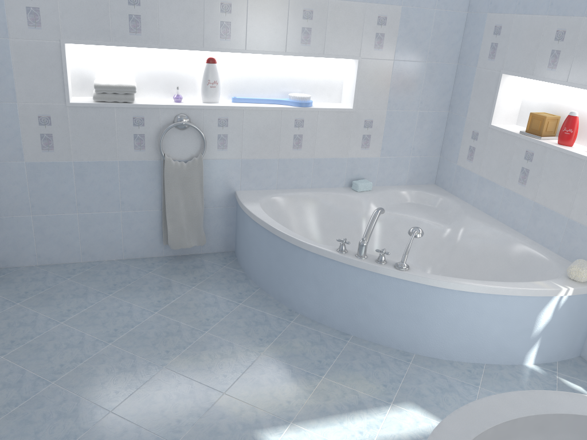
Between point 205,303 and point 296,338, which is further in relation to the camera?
point 205,303

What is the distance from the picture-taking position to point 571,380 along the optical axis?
8.24 ft

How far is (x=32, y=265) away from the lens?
315 centimetres

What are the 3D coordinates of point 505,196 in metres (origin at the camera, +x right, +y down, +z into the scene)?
(1.32, -0.15, 3.17)

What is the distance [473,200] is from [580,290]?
44.0 inches

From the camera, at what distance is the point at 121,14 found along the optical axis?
9.11 ft

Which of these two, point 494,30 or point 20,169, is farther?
point 494,30

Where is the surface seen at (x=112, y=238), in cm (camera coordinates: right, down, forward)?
(-115, 12, 324)

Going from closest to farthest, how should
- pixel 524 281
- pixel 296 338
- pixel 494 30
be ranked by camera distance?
1. pixel 296 338
2. pixel 524 281
3. pixel 494 30

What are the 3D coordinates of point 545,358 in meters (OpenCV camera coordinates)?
(1.29, 0.71, 2.61)

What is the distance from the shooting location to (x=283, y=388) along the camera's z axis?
2.29 meters

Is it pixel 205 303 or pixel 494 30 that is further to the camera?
pixel 494 30

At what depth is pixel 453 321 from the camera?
250 cm

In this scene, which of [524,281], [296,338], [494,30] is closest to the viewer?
[296,338]

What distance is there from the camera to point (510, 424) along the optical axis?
1.04 meters

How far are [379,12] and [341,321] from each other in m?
1.95

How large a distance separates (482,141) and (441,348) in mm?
1489

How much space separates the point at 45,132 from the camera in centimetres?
288

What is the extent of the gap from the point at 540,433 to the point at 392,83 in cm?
275

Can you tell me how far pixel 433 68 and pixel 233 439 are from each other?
8.88ft

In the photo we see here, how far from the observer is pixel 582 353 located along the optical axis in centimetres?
269

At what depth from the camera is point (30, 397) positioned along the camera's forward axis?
213 cm

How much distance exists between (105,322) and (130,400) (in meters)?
0.62
